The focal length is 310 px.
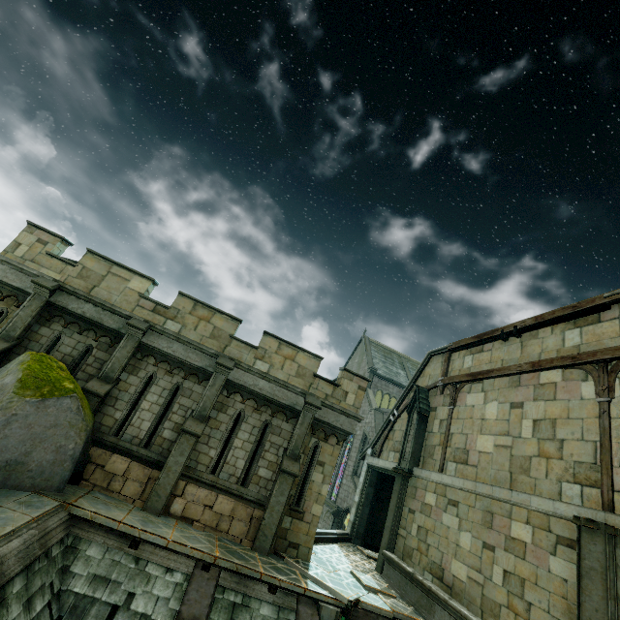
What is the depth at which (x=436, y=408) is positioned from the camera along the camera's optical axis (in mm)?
14484

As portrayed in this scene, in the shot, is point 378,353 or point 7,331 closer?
point 7,331

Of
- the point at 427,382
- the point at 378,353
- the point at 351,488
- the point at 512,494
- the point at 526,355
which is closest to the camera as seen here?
the point at 512,494

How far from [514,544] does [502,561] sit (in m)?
0.61

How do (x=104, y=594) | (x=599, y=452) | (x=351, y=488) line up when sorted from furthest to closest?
(x=351, y=488)
(x=599, y=452)
(x=104, y=594)

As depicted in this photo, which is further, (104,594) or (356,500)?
(356,500)

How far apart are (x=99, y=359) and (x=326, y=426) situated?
830 centimetres

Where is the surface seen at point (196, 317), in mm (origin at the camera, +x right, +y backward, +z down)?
(-4251, -11578, 271)

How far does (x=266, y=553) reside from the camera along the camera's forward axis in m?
9.56

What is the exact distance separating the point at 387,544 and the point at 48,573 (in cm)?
1137

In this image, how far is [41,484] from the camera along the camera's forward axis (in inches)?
301

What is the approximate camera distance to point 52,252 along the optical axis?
434 inches

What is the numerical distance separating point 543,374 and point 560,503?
3.87 m

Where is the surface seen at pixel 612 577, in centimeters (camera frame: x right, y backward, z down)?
(609, -624, 539)

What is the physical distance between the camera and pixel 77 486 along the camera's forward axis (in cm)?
880

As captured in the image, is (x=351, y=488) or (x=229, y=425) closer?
(x=229, y=425)

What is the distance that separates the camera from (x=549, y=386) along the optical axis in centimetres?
984

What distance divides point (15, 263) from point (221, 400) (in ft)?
27.0

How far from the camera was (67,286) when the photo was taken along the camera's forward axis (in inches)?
414

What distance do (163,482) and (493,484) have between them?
10.5 m

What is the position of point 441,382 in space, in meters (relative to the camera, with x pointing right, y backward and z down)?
(6.21, -14.67, 3.42)

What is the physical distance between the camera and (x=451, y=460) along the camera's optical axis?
40.0 feet

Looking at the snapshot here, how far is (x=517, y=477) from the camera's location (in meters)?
9.48
